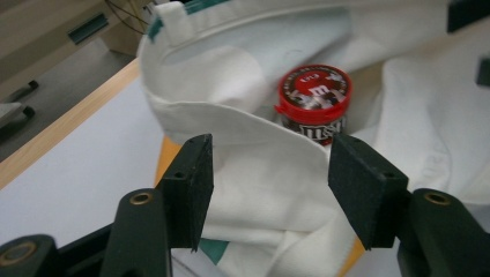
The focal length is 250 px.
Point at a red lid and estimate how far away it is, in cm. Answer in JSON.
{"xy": [316, 85], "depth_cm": 22.0}
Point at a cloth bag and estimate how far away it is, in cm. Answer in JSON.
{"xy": [222, 47], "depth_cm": 24.7}
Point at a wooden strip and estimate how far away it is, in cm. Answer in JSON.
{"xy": [21, 159], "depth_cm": 38.3}
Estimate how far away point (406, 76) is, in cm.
24.0
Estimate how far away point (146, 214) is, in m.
0.061
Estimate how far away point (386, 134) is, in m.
0.204
